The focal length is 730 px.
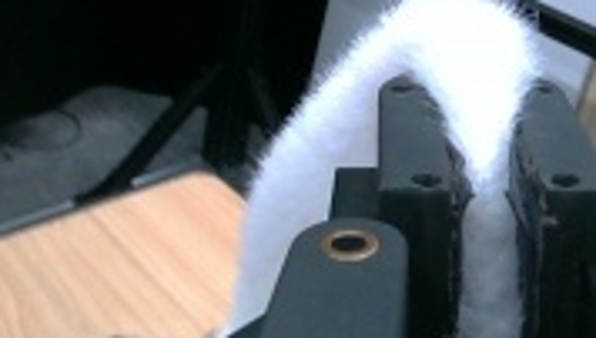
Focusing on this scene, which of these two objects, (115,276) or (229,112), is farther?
(229,112)

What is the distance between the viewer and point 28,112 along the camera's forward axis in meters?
1.78

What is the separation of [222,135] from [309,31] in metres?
0.35

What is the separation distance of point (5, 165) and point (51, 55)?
0.30 m

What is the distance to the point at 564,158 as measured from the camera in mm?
82

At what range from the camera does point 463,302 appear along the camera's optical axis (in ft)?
0.29

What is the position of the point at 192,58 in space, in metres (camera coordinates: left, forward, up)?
(0.267, 1.923, 0.290)

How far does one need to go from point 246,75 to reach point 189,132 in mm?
399

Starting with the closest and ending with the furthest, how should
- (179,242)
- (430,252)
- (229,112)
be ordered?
1. (430,252)
2. (179,242)
3. (229,112)

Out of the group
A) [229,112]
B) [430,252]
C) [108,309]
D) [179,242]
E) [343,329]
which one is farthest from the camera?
[229,112]

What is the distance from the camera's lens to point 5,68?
5.500ft

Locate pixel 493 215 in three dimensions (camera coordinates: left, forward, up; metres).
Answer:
(-0.025, 0.092, -0.006)

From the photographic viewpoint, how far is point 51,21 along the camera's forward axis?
5.480 ft

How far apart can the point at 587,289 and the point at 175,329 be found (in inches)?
22.14

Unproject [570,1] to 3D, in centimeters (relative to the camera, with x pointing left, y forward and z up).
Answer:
(-53.6, 134.6, 32.7)

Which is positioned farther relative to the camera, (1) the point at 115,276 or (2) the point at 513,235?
(1) the point at 115,276

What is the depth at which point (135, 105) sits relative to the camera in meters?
2.14

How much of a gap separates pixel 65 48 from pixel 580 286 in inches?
69.81

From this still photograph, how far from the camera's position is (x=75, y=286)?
0.64 m

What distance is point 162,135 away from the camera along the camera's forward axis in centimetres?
172.2

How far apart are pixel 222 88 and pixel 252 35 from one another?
0.513 ft

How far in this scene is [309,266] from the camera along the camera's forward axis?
6.9 centimetres
